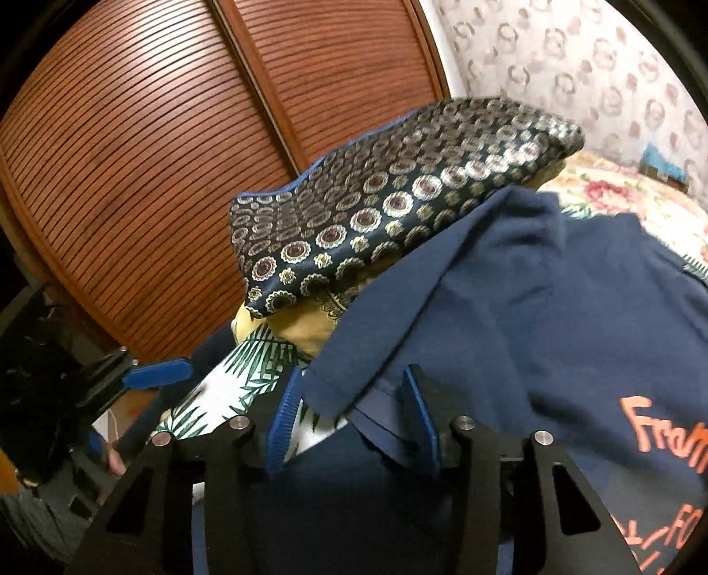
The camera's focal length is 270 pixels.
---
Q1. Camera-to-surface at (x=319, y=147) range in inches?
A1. 27.5

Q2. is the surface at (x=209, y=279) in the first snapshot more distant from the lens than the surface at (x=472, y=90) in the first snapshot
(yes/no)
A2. no

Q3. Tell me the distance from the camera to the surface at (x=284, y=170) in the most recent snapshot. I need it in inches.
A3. 28.4

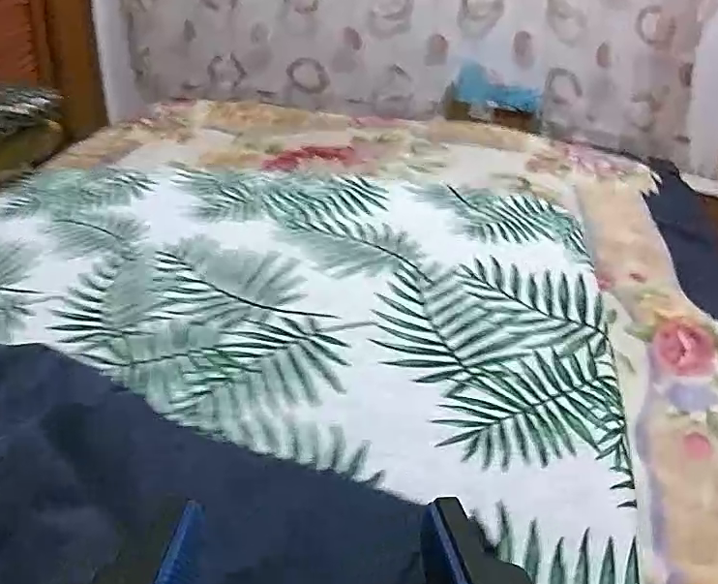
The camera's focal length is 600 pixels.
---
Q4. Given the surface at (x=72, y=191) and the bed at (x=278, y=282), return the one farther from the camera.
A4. surface at (x=72, y=191)

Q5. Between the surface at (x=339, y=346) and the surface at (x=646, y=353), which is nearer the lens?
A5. surface at (x=339, y=346)

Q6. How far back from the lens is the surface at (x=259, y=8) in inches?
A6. 79.8

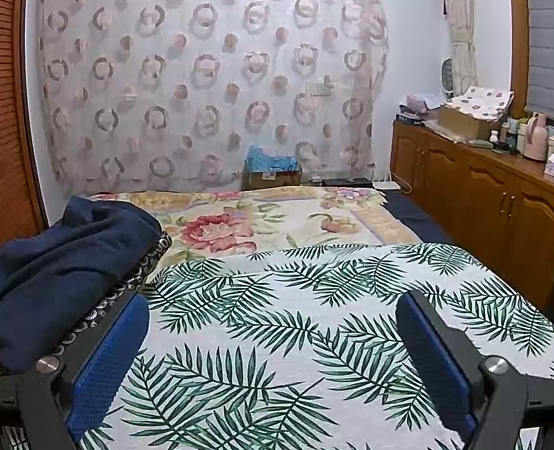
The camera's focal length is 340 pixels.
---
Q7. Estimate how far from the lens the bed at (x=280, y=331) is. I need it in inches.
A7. 15.5

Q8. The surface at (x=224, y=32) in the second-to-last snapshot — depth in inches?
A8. 82.8

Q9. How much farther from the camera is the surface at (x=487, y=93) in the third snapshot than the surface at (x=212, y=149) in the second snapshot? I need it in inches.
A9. 12.7

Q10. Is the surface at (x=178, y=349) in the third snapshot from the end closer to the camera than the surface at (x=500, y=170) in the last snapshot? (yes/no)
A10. yes

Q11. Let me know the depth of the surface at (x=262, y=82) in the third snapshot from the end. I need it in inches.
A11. 20.4

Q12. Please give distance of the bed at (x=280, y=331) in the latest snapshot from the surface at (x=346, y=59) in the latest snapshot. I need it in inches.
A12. 77.6

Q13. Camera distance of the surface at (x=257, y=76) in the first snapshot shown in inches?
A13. 19.9

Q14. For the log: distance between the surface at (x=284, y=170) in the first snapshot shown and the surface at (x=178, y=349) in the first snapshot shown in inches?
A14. 24.7

